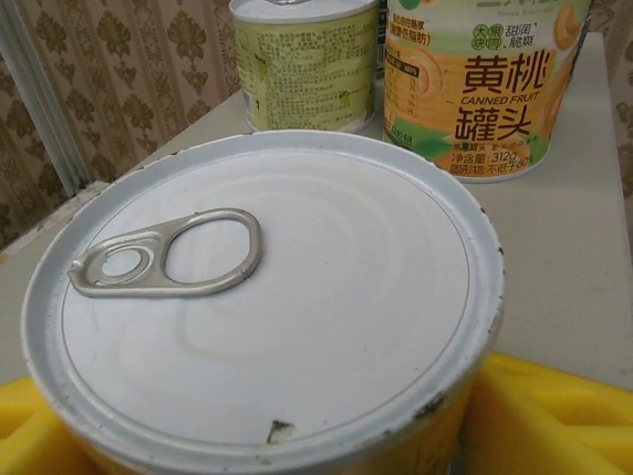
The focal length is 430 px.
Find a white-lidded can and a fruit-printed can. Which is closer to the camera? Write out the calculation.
White-lidded can: pixel (331, 361), depth ≈ 5.7 cm
Fruit-printed can: pixel (486, 18), depth ≈ 14.2 cm
Depths: 5.7 < 14.2
Answer: white-lidded can
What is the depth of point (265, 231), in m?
0.08
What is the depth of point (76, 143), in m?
0.89
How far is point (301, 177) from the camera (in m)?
0.09
